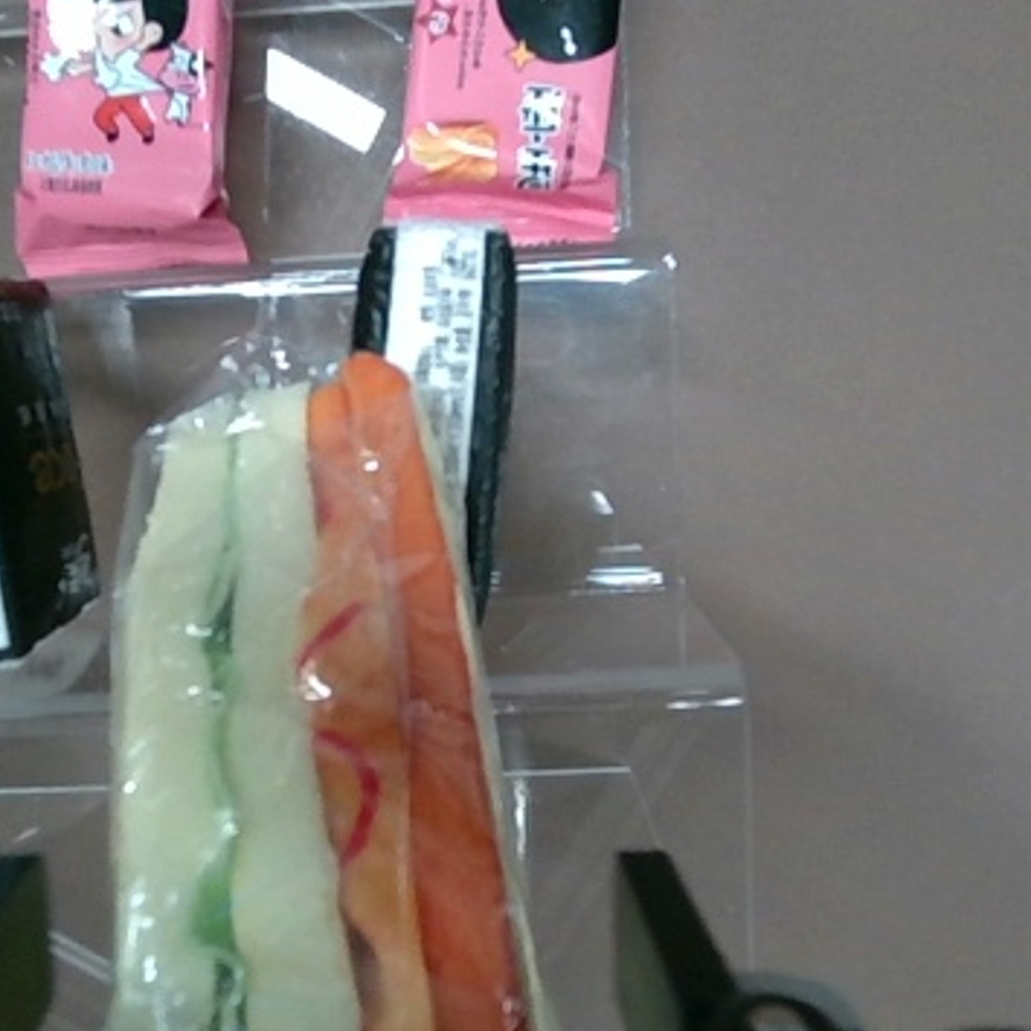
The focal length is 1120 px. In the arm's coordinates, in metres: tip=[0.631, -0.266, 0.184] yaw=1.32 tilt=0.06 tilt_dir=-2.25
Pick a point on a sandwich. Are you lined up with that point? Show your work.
Sandwich: at (332, 811)
Spot straight below the gripper: (340, 876)
Gap right in the image ≈ 0.001 m
Gap up in the image ≈ 0.016 m
Image right, in the arm's axes = (cos(yaw), sin(yaw)) = (cos(1.32), sin(1.32)) = (0.248, 0.969)
Image up, in the arm's axes = (-sin(yaw), cos(yaw)) = (-0.969, 0.248)
Move = gap right × image right + gap up × image up = 0.001 × (0.248, 0.969) + 0.016 × (-0.969, 0.248) = (-0.015, 0.005) m
Target = tip + move = (0.631, -0.266) + (-0.015, 0.005) = (0.616, -0.261) m
Distance to move = √((-0.015)² + 0.005²) = 0.016 m
Lined up (within 0.02 m)? 0.016 < 0.02, so yes
